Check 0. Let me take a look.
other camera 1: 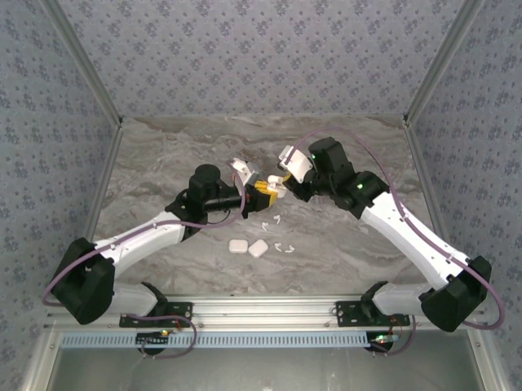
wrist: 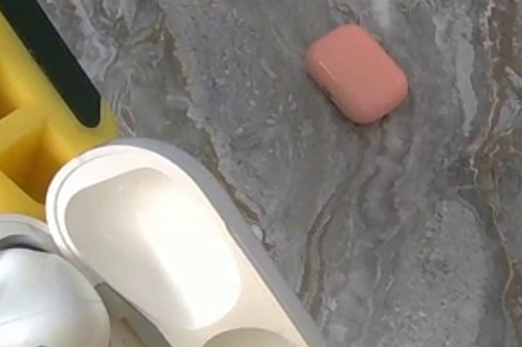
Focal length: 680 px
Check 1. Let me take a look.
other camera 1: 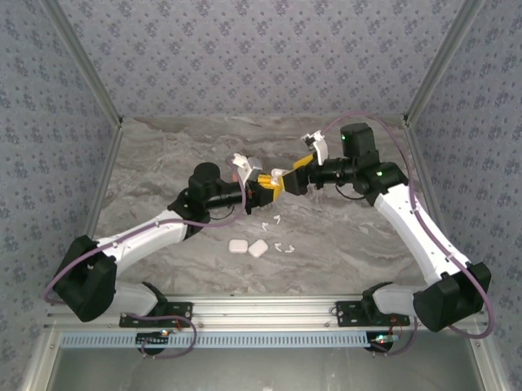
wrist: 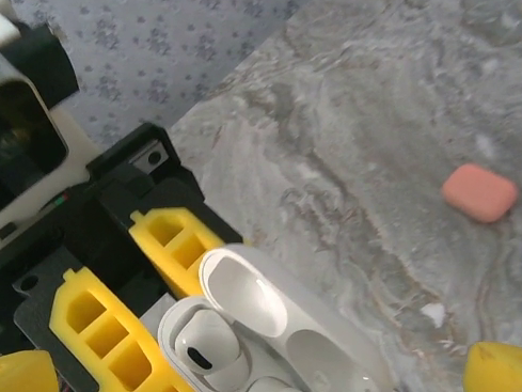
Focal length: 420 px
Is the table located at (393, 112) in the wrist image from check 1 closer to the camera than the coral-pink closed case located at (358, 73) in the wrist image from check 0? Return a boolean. false
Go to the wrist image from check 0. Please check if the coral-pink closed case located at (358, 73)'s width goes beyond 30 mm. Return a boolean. true
